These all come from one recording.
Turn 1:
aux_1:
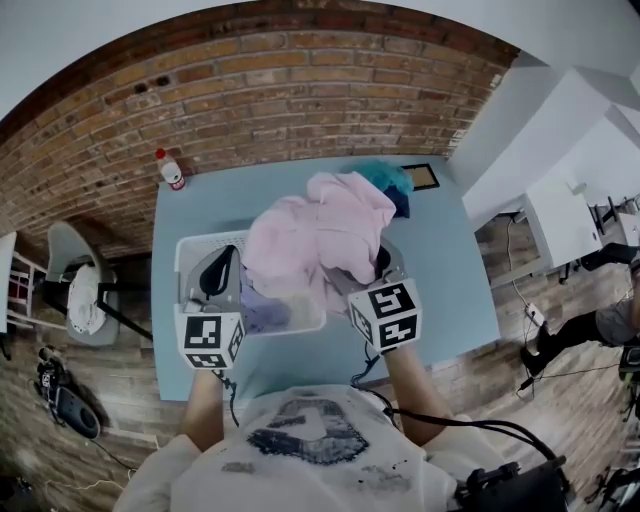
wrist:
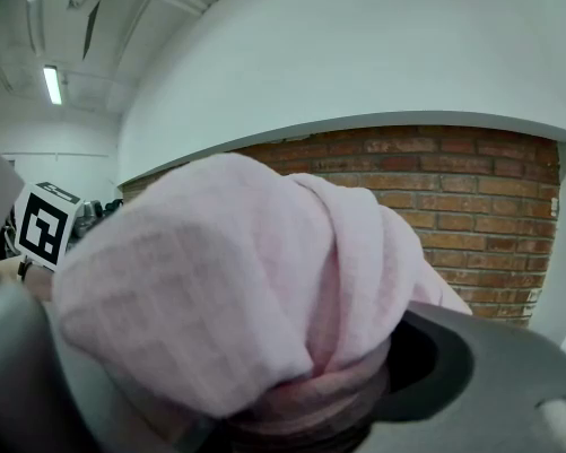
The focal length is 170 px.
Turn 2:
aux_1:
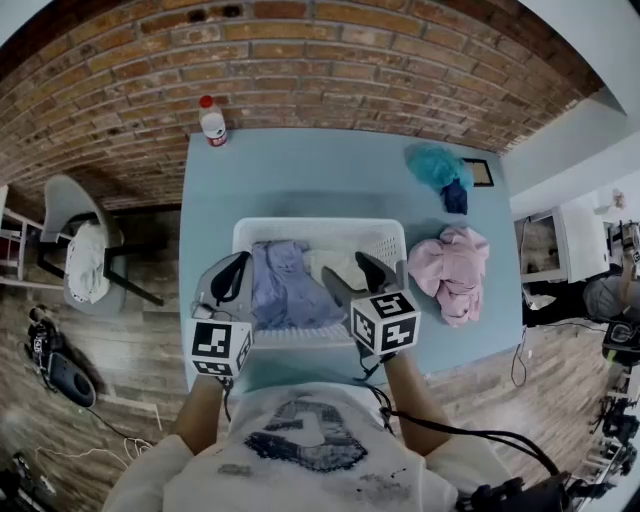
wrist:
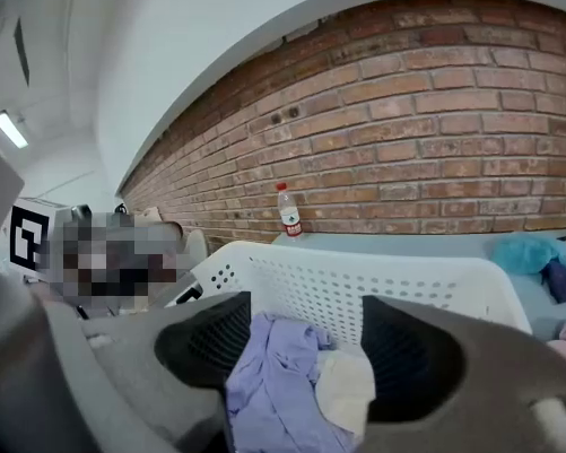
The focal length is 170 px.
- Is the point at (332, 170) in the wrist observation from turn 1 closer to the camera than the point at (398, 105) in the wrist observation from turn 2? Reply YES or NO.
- NO
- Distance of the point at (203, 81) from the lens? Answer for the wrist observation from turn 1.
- ~69.8 cm
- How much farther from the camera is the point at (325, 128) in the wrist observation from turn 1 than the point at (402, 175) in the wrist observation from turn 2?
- 7.6 cm
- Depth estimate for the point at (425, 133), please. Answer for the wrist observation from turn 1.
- ~36.7 cm
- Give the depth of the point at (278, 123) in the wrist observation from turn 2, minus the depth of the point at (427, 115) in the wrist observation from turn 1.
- 23.3 cm
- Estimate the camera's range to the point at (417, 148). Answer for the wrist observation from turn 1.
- ~39.2 cm
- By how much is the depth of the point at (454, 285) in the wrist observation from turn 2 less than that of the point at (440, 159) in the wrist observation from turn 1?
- 24.4 cm
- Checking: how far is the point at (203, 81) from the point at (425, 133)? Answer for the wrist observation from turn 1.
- ~104.4 cm
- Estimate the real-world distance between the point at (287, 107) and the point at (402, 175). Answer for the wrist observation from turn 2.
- ~41.0 cm
